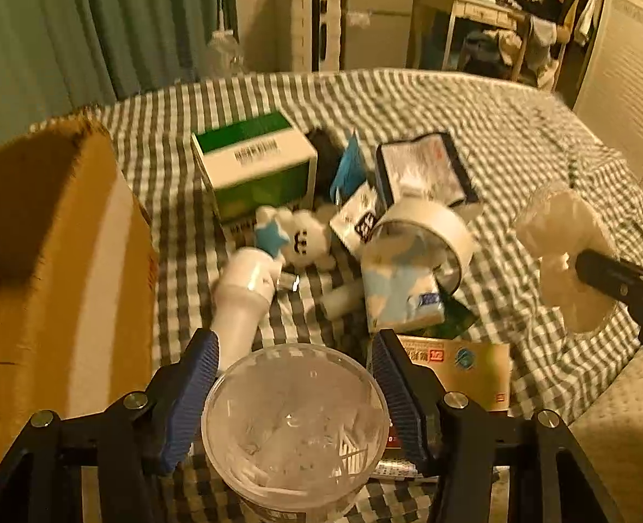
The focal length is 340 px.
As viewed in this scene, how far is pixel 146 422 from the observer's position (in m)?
0.068

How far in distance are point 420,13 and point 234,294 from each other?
2.177m

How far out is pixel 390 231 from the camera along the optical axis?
24.2 cm

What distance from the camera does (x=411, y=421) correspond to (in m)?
0.078

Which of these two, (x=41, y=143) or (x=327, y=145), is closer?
(x=41, y=143)

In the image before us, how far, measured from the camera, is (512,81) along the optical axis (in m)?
1.289

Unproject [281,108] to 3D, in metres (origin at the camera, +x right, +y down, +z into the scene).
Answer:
(-0.051, -0.206, 0.416)

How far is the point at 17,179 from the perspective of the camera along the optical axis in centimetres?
16.8

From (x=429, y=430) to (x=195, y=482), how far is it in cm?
17.9

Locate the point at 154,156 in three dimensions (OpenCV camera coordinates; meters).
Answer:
(-0.197, -0.124, 0.351)

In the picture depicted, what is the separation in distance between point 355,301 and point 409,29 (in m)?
1.839

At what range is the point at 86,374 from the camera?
0.378ft

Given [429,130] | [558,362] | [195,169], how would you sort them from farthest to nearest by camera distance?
[429,130] → [195,169] → [558,362]

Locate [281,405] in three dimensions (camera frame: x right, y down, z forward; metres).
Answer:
(-0.013, 0.051, 0.110)

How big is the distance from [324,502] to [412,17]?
2.155 meters

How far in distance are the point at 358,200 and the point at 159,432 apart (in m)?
0.240

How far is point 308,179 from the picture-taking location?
278 millimetres

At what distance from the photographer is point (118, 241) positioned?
178 mm

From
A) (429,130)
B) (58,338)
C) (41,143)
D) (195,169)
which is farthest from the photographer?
(429,130)

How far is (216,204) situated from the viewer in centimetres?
25.0

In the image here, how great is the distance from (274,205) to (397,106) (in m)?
0.278

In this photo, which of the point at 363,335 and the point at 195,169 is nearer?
the point at 363,335

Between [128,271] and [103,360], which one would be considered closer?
[103,360]
